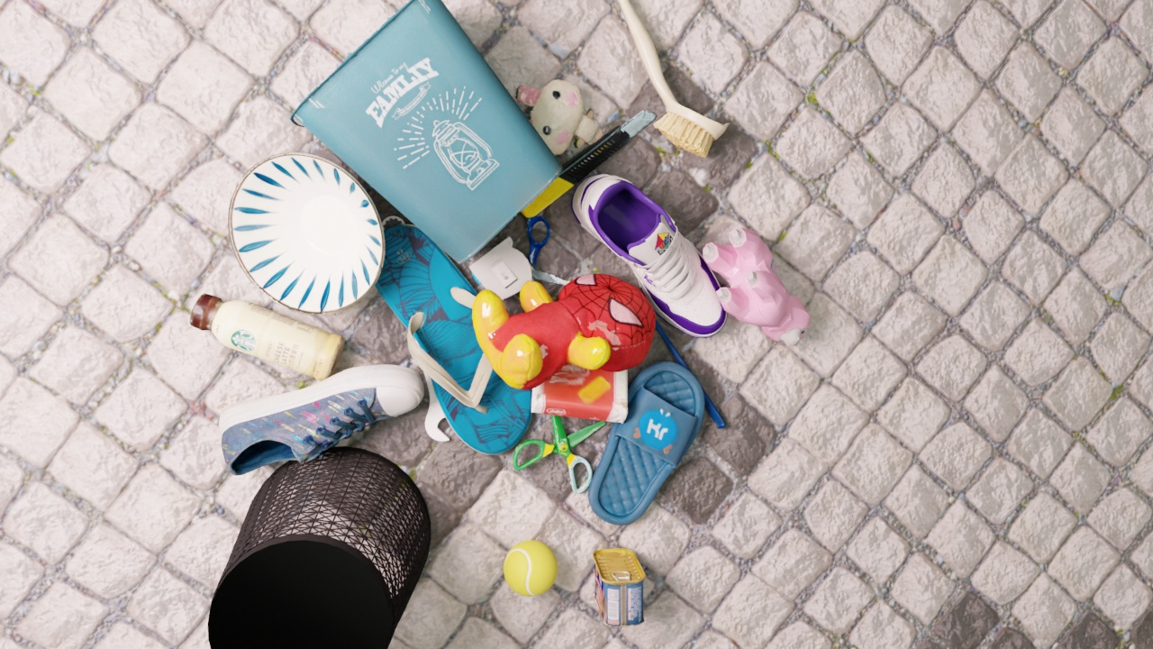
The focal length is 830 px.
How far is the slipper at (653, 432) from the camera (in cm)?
100.3
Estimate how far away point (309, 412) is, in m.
0.885
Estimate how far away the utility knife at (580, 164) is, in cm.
97.6
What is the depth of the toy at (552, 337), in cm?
93.3
